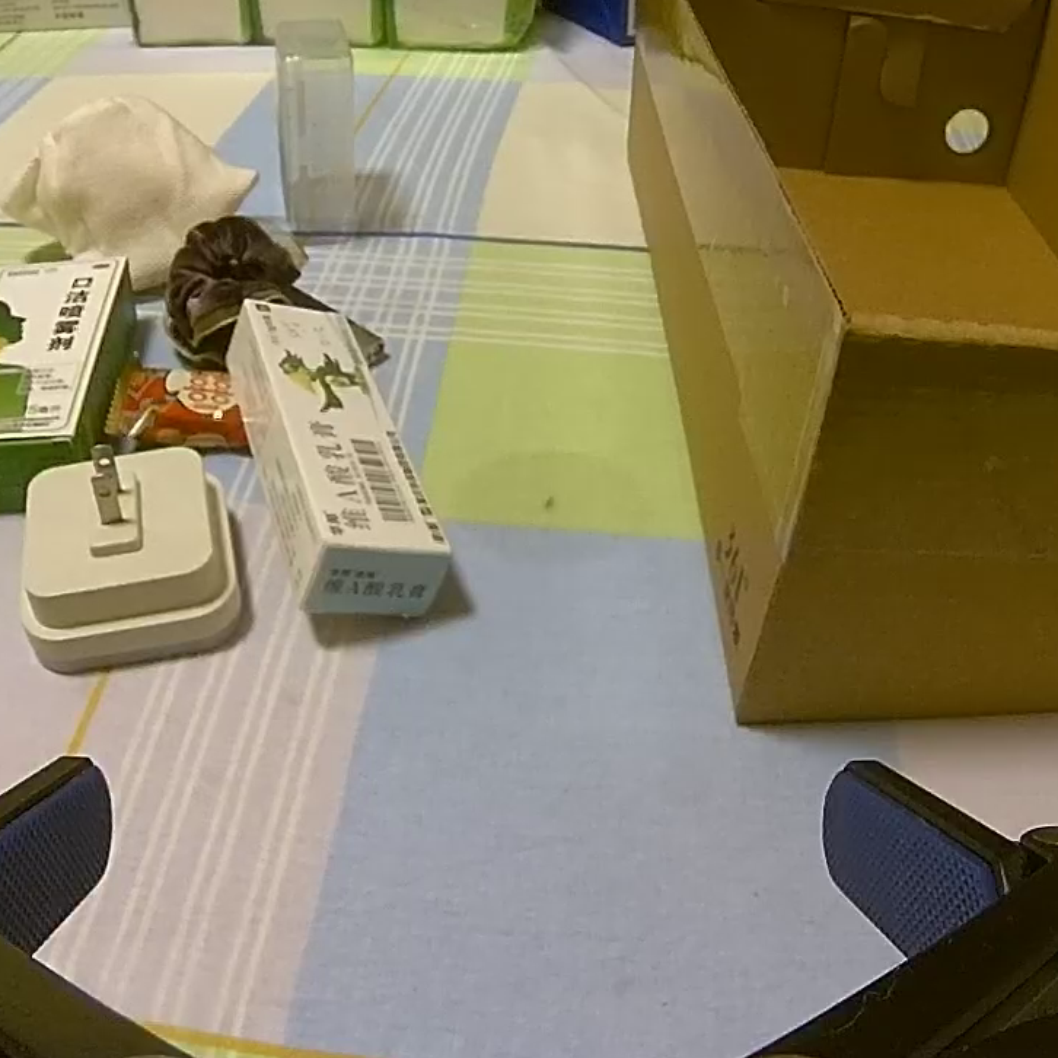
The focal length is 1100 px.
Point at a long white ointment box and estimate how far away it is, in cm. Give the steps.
Position in the image: (337, 474)
Endpoints: (262, 482), (399, 440)
Size in the image = √((399 - 262)² + (482 - 440)²) = 143 px
Actual size ≈ 4.4 cm
Distance from the camera = focal length × actual size / size in the image = 1100 × 4.4 / 143 = 33.8 cm
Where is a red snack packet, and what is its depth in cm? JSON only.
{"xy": [177, 408], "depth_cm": 36.2}
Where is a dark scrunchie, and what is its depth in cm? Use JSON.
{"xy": [220, 270], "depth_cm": 40.5}
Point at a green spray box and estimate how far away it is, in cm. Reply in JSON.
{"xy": [31, 379], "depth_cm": 35.3}
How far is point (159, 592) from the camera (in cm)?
29.5
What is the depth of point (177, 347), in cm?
40.4
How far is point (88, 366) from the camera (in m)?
0.36
